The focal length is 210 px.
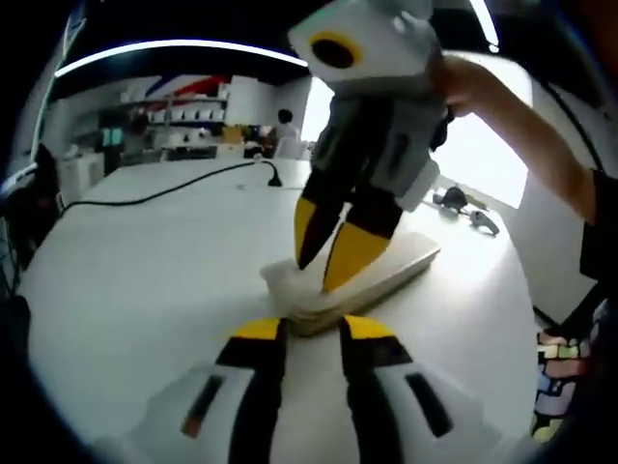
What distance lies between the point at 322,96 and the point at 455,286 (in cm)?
409.3

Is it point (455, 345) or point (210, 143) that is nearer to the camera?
point (455, 345)

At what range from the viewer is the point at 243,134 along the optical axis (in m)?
2.597

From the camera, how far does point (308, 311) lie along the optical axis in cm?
11.4

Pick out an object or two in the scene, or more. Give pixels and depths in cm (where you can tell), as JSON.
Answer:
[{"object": "black cable", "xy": [164, 191]}, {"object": "cream cutlery case", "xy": [387, 274], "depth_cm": 16.1}, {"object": "white table", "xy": [145, 270], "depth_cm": 13.8}]

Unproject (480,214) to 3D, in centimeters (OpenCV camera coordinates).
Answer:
(57.9, -5.2, 52.9)

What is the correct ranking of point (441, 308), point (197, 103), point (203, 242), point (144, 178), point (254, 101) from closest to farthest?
1. point (441, 308)
2. point (203, 242)
3. point (144, 178)
4. point (197, 103)
5. point (254, 101)

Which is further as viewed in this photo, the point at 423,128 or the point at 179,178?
the point at 179,178

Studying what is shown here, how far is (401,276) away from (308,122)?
13.569 feet

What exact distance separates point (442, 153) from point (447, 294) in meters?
2.464

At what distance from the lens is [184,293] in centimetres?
13.2

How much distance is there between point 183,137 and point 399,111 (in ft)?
10.259

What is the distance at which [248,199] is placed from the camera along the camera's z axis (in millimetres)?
363

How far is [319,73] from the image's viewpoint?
9.8cm

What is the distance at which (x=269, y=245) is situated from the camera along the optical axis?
0.229 metres

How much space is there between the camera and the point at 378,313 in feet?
0.501

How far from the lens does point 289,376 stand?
9.3 centimetres

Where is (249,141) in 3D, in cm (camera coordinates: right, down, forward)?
(-95.3, -127.9, 266.3)
